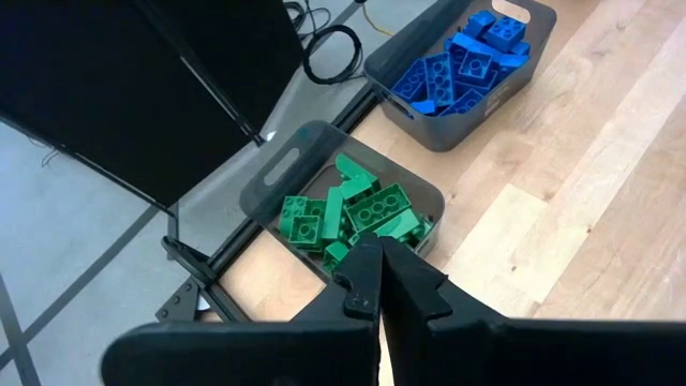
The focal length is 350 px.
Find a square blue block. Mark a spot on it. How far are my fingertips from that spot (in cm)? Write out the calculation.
Where the fingertips would meet: pixel (378, 257), depth ≈ 11.0 cm
Square blue block: pixel (440, 71), depth ≈ 43.8 cm
Forward = object depth - fingertip depth = 43.8 - 11.0 = 32.8 cm
Right of the fingertips ≈ 10.9 cm
Down from the fingertips ≈ -17.7 cm
Distance = √(forward² + right² + down²) = √(32.8² + 10.9² + (-17.7)²) = 38.8 cm
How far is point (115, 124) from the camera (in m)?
1.239
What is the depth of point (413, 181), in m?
0.354
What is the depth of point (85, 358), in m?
1.425
